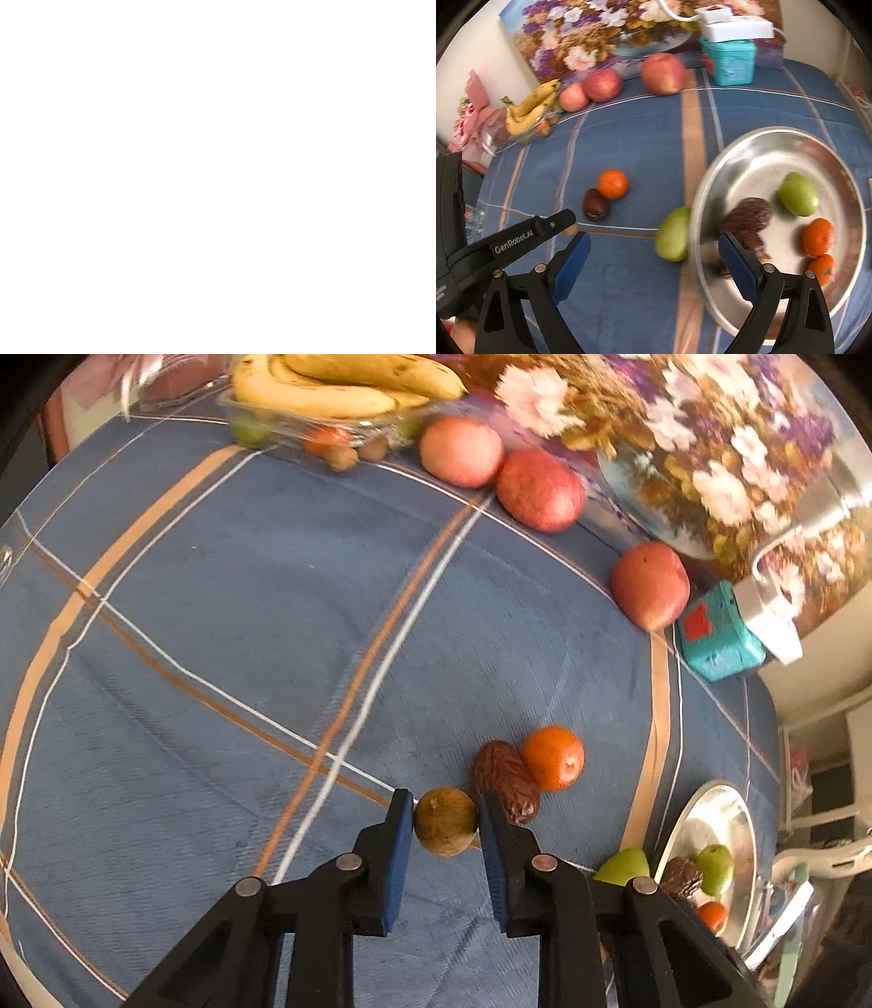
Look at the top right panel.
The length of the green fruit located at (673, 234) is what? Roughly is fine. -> 0.05 metres
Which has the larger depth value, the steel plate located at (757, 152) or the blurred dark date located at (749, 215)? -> the steel plate
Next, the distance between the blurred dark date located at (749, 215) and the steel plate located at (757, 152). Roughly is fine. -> 0.08 metres
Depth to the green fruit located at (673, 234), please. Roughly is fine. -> 0.14 metres
